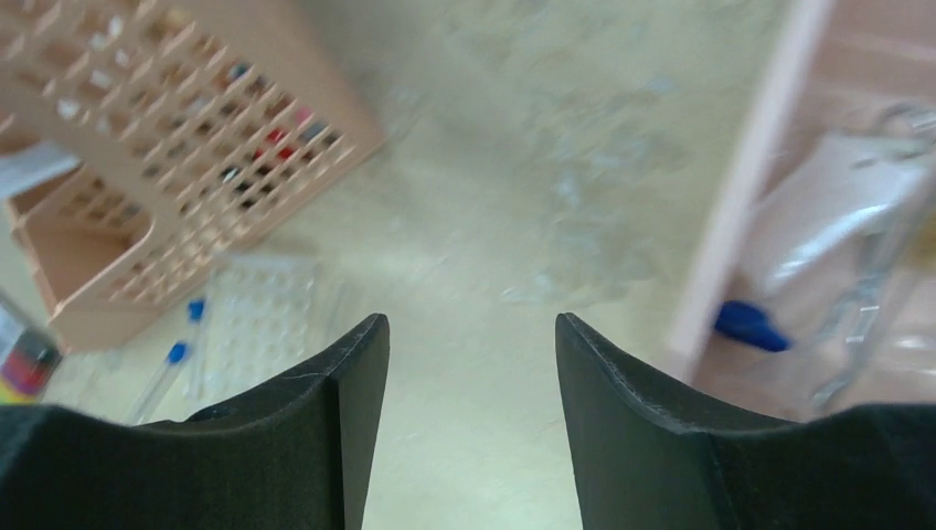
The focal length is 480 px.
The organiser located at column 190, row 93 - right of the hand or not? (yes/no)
no
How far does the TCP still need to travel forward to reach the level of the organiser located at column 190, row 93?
The organiser located at column 190, row 93 is 0.148 m ahead.
